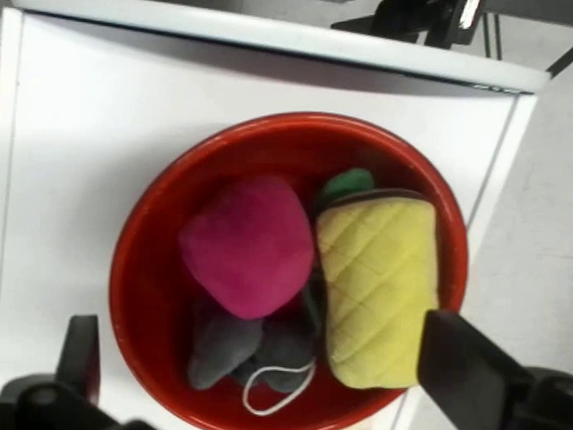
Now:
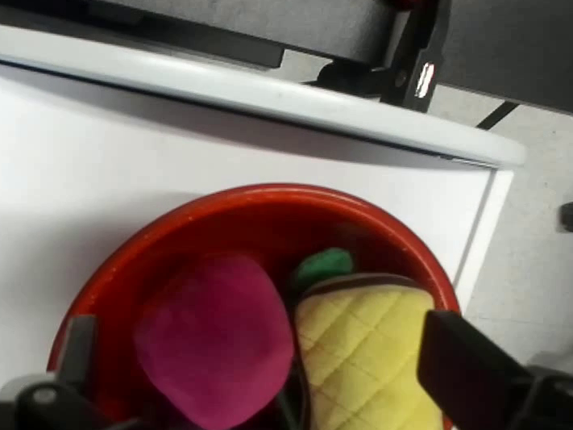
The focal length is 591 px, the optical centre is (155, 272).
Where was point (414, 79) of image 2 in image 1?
[458, 11]
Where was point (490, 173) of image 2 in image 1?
[514, 98]
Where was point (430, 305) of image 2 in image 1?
[432, 214]
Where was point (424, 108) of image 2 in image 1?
[467, 39]
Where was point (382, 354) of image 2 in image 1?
[385, 254]
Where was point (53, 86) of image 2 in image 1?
[117, 36]
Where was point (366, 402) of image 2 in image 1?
[370, 293]
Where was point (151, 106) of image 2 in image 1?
[199, 49]
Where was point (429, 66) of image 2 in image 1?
out of view
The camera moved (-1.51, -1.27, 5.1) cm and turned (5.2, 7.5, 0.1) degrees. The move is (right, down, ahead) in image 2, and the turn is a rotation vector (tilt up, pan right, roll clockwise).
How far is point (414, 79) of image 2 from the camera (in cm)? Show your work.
Match in image 1: (458, 11)
Lens distortion: small
Corrected for the turn = (458, 11) rotated by (-5.2, -7.5, -0.1) degrees = (357, 84)
Disparity in x = 357 − 414 = -57 px
Pixels from centre = 357 − 155 = 202 px
Depth = (focal length × move right − pixels from centre × move ahead) ÷ disparity = (591 × (-1.51) − 202 × 5.1) ÷ (-57) = (-892.41 − 1030.2) ÷ (-57) = -1922.61 ÷ (-57) = 33.7 cm
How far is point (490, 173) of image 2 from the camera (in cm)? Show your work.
Match in image 1: (514, 98)
Lens distortion: small
Corrected for the turn = (514, 98) rotated by (-5.2, -7.5, -0.1) degrees = (409, 164)
Disparity in x = 409 − 490 = -81 px
Pixels from centre = 409 − 155 = 254 px
Depth = (focal length × move right − pixels from centre × move ahead) ÷ disparity = (591 × (-1.51) − 254 × 5.1) ÷ (-81) = (-892.41 − 1295.4) ÷ (-81) = -2187.81 ÷ (-81) = 27.0 cm
